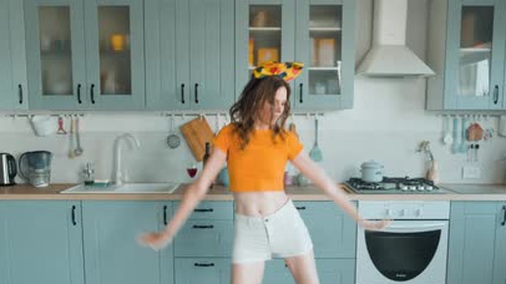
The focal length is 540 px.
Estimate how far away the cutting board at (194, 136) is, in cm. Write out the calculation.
Endpoints: (183, 123), (203, 160)
Real size ≈ 29.7 cm
Apparent size = √((203 − 183)² + (160 − 123)²) = 42 px
Distance from the camera = focal length × real size ÷ apparent size = 540 × 29.7 ÷ 42 = 381.9 cm
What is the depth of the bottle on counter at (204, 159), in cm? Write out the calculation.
Endpoints: (206, 142), (210, 187)
Real size ≈ 32.0 cm
Apparent size = √((210 − 206)² + (187 − 142)²) = 45 px
Distance from the camera = focal length × real size ÷ apparent size = 540 × 32.0 ÷ 45 = 384.0 cm
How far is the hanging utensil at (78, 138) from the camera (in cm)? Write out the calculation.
Endpoints: (79, 117), (79, 156)
Real size ≈ 28.2 cm
Apparent size = 156 − 117 = 39 px
Distance from the camera = focal length × real size ÷ apparent size = 540 × 28.2 ÷ 39 = 390.5 cm
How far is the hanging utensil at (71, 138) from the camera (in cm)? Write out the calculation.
Endpoints: (71, 118), (71, 158)
Real size ≈ 29.3 cm
Apparent size = 158 − 118 = 40 px
Distance from the camera = focal length × real size ÷ apparent size = 540 × 29.3 ÷ 40 = 395.6 cm
